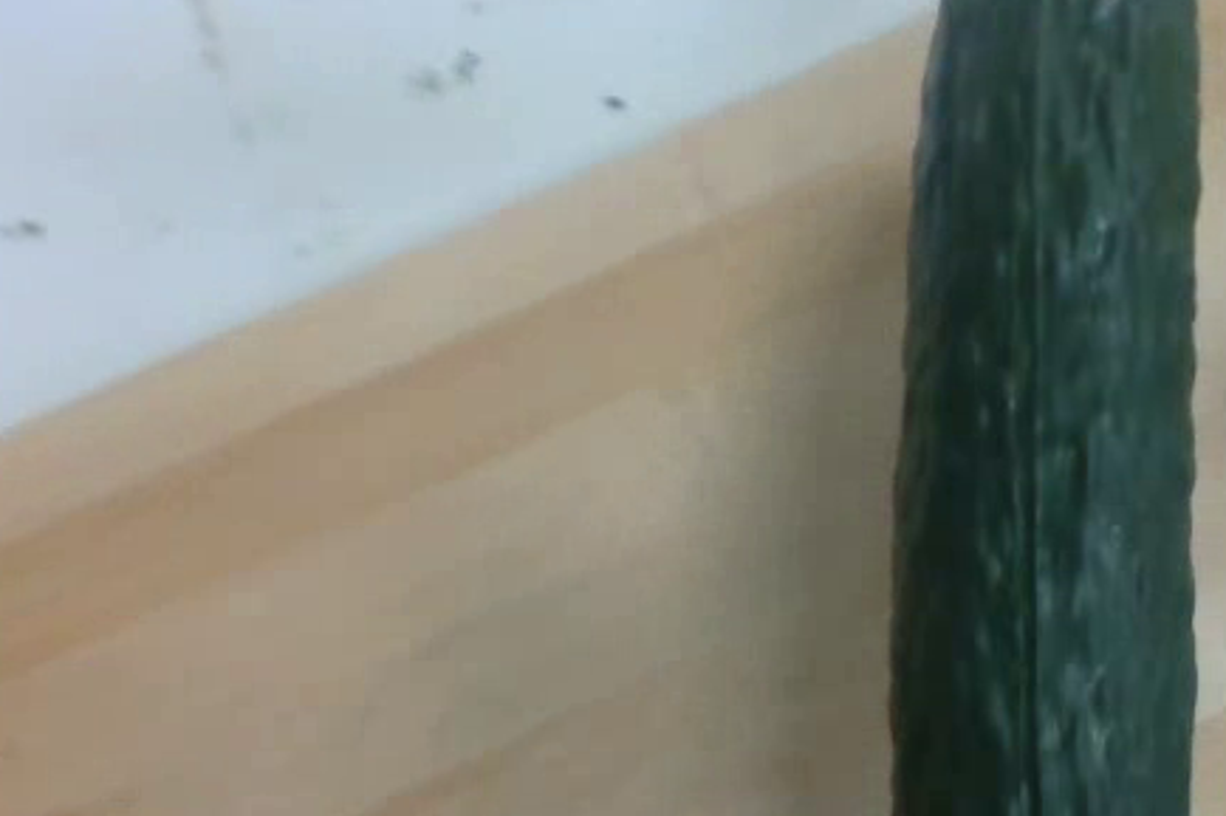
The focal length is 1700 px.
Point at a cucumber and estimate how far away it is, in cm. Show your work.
Location: (1049, 520)
Edges: (894, 606), (1193, 607)
Size in pixels = √((1193 - 894)² + (607 - 606)²) = 299 px
Actual size ≈ 3.1 cm
Distance = focal length × actual size / size in pixels = 1700 × 3.1 / 299 = 17.6 cm
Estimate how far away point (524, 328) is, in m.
0.297
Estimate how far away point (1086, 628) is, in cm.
16.9
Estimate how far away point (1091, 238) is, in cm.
17.8
